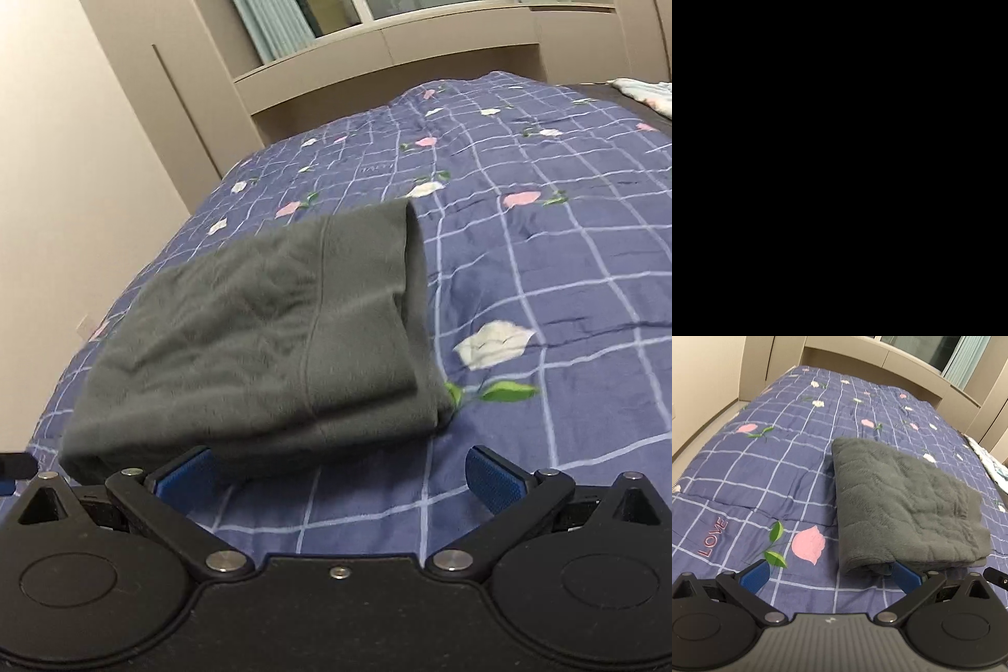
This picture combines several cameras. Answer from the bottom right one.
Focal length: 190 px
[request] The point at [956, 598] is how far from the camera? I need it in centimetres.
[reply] 6.2 centimetres.
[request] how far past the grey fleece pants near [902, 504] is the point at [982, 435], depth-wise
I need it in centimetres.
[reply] 148.7 centimetres.
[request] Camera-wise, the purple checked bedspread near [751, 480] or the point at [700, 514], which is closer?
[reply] The point at [700, 514].
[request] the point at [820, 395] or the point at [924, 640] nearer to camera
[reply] The point at [924, 640].
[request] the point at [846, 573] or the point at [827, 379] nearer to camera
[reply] The point at [846, 573].
